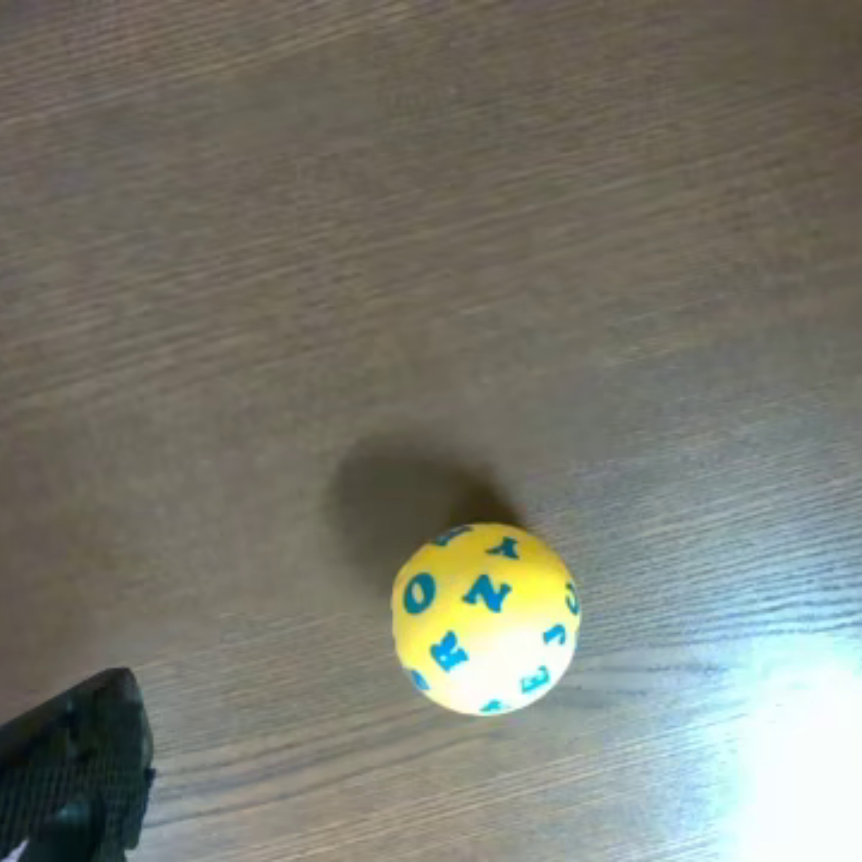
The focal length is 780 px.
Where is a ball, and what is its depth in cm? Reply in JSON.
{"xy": [487, 599], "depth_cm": 24.6}
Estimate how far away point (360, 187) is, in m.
0.286
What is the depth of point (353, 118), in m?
0.283
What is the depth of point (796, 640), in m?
0.321
